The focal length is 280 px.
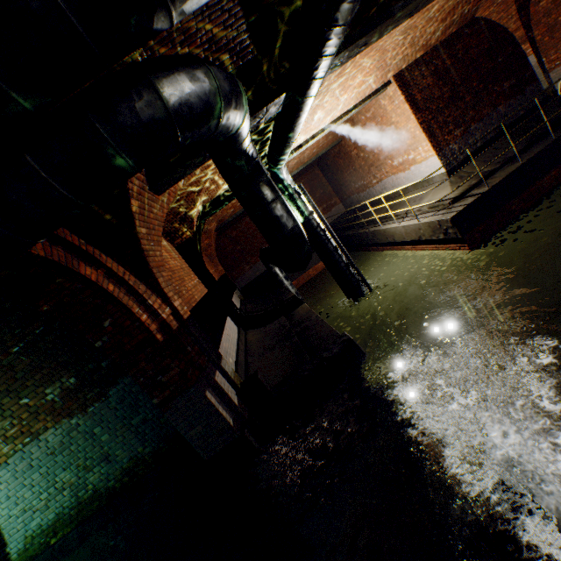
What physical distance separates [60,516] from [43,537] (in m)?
0.48

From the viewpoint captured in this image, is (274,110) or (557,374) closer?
(274,110)

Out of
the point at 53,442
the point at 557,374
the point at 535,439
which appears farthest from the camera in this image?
the point at 557,374

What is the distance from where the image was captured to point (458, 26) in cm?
959

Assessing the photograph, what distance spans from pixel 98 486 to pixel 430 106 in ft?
45.4

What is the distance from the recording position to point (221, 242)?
1917 cm

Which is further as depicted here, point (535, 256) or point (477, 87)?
point (477, 87)

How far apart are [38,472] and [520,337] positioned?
12022 mm

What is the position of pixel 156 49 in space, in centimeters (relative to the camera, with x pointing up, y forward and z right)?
(231, 280, -124)

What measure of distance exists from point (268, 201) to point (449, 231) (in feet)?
22.0

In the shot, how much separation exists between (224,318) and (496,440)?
796 centimetres

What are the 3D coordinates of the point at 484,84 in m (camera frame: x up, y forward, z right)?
(7.01, 10.04, 7.29)

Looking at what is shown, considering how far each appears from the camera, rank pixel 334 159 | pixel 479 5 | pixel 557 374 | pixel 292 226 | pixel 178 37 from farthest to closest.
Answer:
1. pixel 334 159
2. pixel 479 5
3. pixel 557 374
4. pixel 292 226
5. pixel 178 37

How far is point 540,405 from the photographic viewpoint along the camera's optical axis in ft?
23.7

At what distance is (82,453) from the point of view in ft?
15.7

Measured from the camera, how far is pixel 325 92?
24.8ft

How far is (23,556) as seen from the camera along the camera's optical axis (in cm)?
486

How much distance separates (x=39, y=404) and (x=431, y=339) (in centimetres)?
1250

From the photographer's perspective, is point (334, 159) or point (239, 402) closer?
point (239, 402)

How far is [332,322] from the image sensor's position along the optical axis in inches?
717

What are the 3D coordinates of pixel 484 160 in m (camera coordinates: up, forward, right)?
(4.17, 9.77, 7.10)

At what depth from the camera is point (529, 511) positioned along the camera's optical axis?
2035 millimetres

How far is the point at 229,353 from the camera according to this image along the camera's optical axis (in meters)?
6.55
